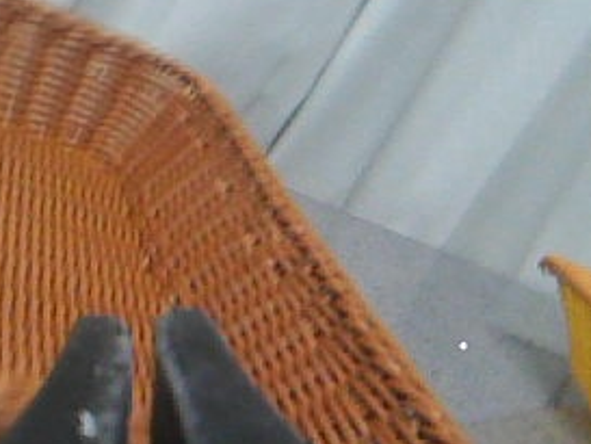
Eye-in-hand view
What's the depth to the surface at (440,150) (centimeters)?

I'd estimate 78.8 centimeters.

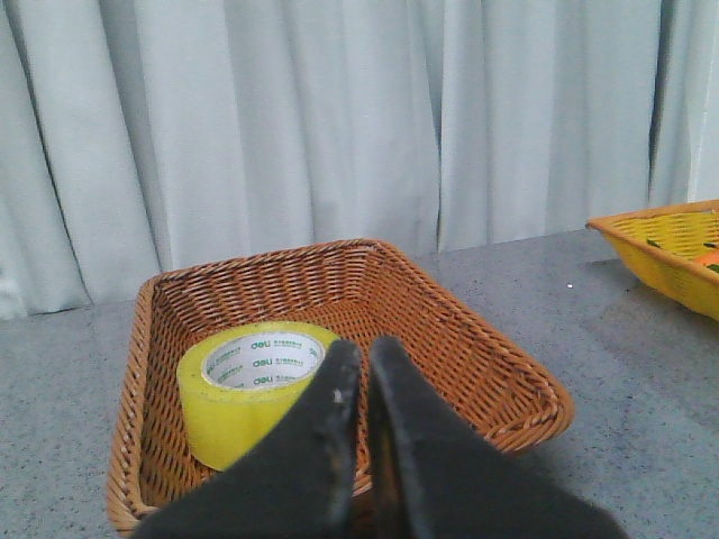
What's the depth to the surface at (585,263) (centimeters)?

I'd estimate 66.6 centimeters.

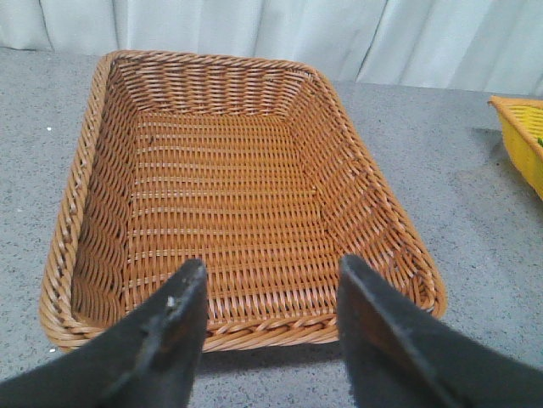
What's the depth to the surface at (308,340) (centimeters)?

I'd estimate 23.1 centimeters.

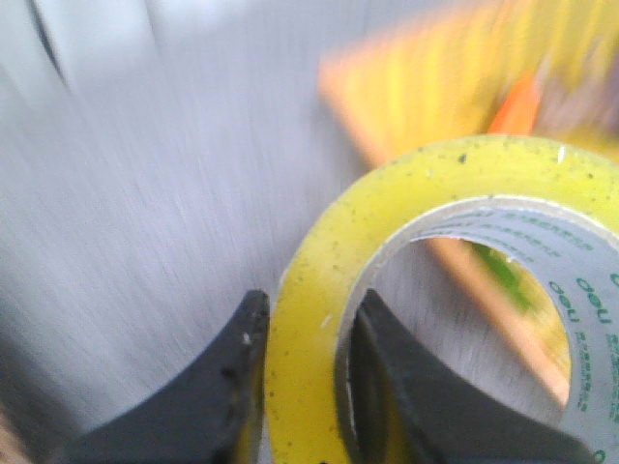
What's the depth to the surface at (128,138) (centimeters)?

I'd estimate 33.6 centimeters.

